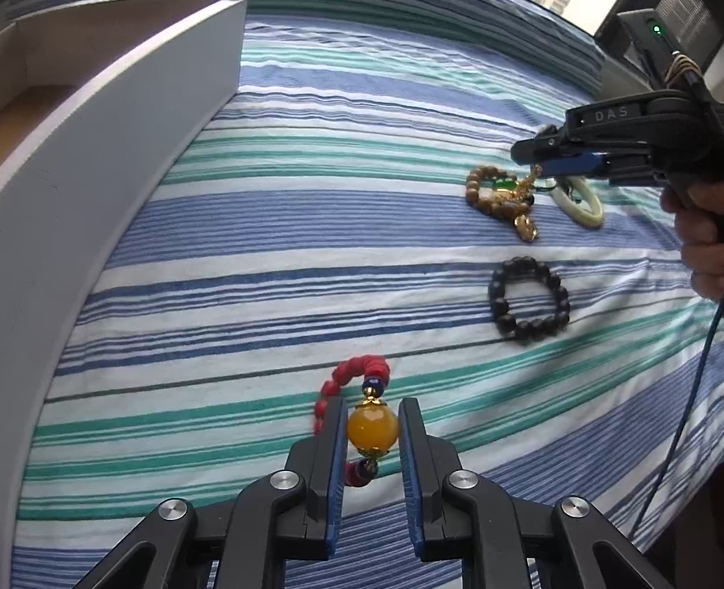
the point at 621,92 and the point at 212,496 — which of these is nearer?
the point at 212,496

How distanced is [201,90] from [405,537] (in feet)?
1.034

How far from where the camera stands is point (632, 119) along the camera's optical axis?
139 mm

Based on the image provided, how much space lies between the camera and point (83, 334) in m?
0.158

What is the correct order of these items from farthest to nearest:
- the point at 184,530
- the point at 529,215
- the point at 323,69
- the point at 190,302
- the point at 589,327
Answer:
the point at 323,69, the point at 529,215, the point at 589,327, the point at 190,302, the point at 184,530

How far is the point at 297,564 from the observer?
5.18 inches

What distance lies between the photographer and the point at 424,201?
27.2 cm

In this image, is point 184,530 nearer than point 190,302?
Yes

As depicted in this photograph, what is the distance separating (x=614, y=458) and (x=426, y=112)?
1.185 ft

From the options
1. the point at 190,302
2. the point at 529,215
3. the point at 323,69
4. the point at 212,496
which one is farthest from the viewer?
the point at 323,69

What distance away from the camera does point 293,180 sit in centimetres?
25.0

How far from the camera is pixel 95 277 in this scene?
0.172 metres

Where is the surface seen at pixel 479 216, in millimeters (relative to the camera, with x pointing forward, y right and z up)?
(282, 94, 64)

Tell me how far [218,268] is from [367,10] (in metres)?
0.536

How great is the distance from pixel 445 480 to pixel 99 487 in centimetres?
15.9

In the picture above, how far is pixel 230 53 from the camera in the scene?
0.793 ft

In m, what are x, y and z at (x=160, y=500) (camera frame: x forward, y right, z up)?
(0.131, -0.094, -0.093)

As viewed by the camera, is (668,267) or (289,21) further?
(289,21)

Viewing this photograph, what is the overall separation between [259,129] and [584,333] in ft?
0.996

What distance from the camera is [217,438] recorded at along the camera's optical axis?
154 mm

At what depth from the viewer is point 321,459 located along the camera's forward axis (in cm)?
8.4

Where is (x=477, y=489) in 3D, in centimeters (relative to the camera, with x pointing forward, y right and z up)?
(7.1, 2.6, -4.3)

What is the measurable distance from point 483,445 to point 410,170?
0.702 feet
